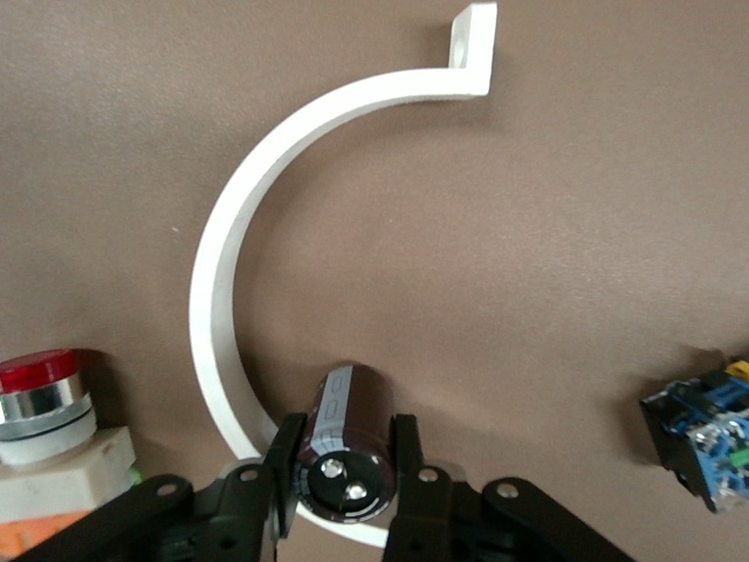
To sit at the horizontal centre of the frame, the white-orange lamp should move right.
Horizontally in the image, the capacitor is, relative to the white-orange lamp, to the right.
